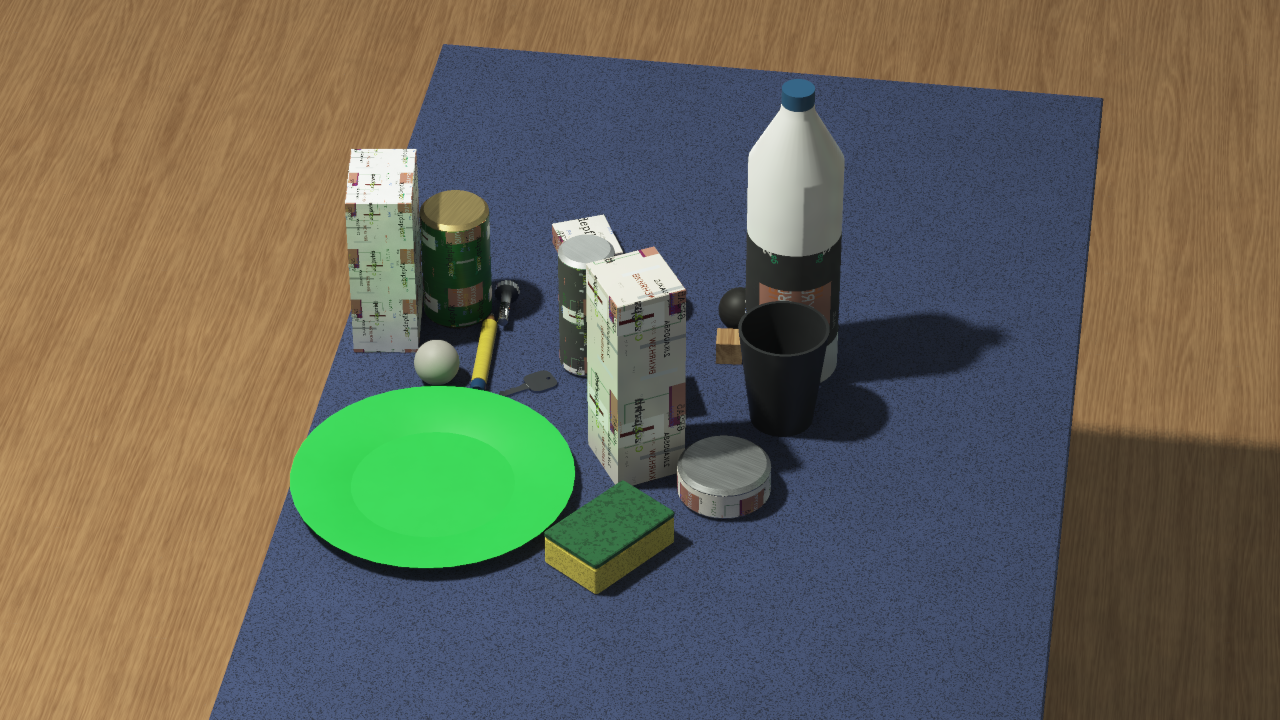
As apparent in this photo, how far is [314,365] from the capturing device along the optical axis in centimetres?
468.3

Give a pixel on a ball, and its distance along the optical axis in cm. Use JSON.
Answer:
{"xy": [436, 362], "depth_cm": 358.0}

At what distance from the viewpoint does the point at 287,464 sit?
14.873 feet

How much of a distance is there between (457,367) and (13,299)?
1345 millimetres

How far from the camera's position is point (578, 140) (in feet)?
12.889

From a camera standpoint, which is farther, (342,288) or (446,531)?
(342,288)

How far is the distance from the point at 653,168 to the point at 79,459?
992mm

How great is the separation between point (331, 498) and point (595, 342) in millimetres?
279

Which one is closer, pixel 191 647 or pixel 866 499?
pixel 866 499

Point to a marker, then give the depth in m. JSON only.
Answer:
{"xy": [484, 353], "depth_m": 3.624}

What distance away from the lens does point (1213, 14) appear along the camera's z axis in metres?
5.303

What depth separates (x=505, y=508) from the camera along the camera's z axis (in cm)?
346.0

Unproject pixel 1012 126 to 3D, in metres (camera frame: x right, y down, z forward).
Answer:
(0.384, -0.241, 3.947)

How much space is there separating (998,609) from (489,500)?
18.66 inches

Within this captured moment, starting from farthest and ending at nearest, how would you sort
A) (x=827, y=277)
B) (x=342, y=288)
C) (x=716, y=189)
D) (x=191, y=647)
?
(x=342, y=288) → (x=191, y=647) → (x=716, y=189) → (x=827, y=277)

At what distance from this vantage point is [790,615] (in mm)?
3352

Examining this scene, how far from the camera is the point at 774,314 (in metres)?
3.542

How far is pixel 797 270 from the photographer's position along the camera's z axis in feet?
11.544

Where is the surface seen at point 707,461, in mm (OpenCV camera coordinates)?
(61, 92, 3464)
